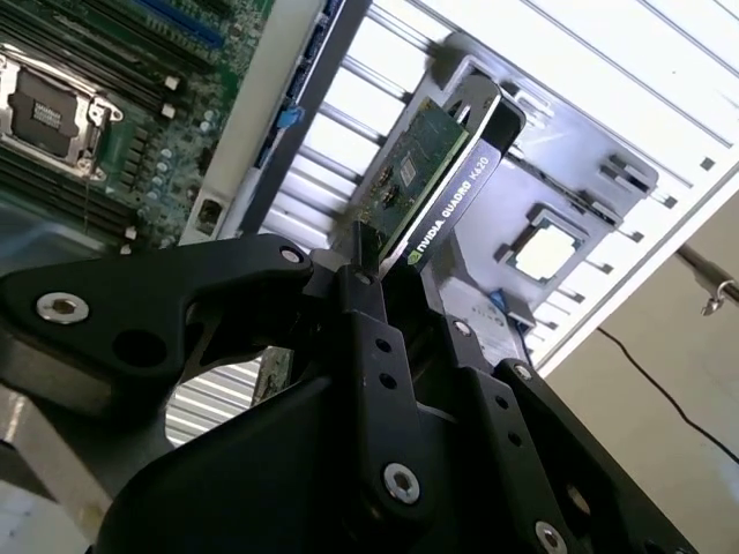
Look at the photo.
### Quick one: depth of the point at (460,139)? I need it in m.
0.123 m

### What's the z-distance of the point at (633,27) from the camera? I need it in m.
0.335 m

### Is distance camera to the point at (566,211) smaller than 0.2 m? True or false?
false

